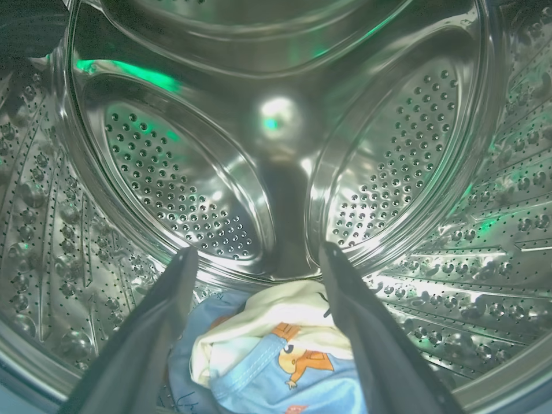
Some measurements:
Determine the distance from the surface at (427,29) to the clothes @ (272,357). Roughly is fine. Use a full sentence. The real-world distance between the surface at (427,29) and the clothes @ (272,357) is approximately 37 centimeters.
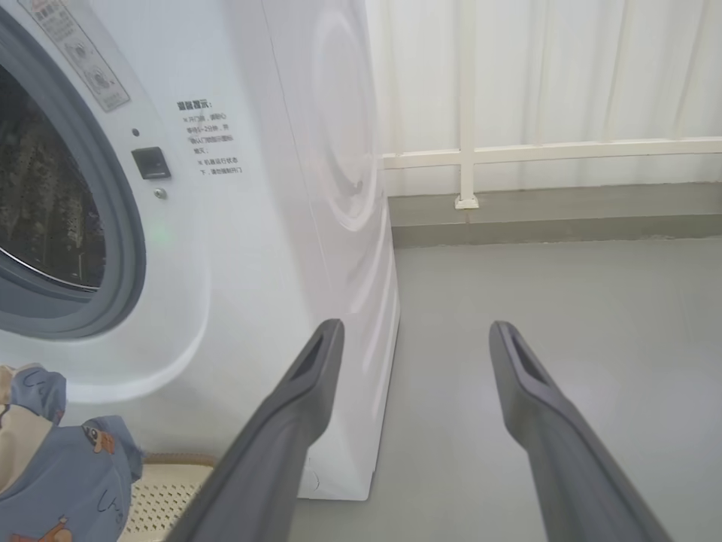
Determine the distance from the surface at (638,125) to the white railing @ (601,147). Roughly is fine. Use a full sentence. The real-world distance between the surface at (638,125) and the white railing @ (601,147) is approximately 13 centimeters.
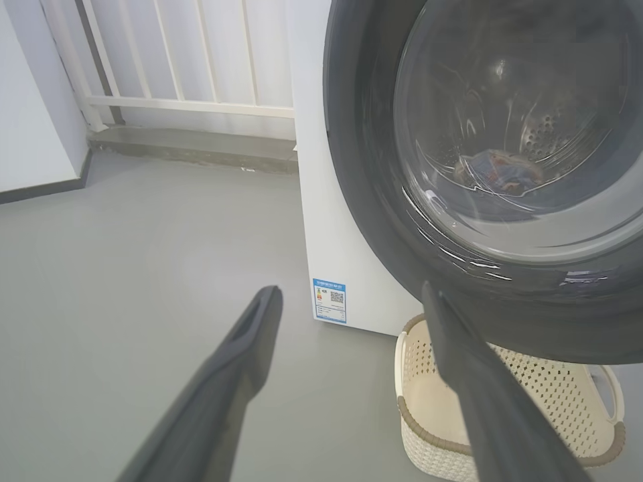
Determine the distance from the surface at (400,365) to the white railing @ (181,103). Roughly is fine. Use a full sentence. The real-world distance between the surface at (400,365) and the white railing @ (181,103) is approximately 145 centimeters.
